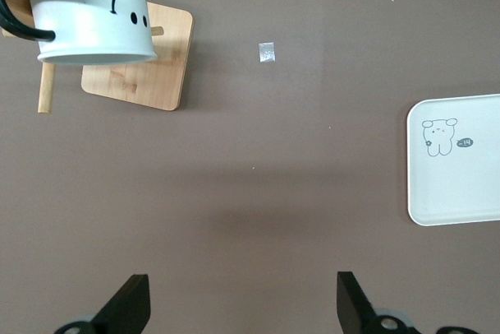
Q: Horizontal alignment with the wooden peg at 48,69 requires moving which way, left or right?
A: left
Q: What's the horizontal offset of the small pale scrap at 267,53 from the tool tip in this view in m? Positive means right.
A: 0.013
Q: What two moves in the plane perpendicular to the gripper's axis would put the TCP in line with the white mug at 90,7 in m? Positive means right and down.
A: -0.120, -0.168
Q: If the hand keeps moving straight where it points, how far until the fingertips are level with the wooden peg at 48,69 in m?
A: 0.134
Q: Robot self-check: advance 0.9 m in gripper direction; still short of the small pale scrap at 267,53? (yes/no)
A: no
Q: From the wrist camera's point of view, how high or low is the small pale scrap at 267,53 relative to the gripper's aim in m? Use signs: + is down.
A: -0.204
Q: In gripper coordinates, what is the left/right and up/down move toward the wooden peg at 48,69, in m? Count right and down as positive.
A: -0.187, -0.133
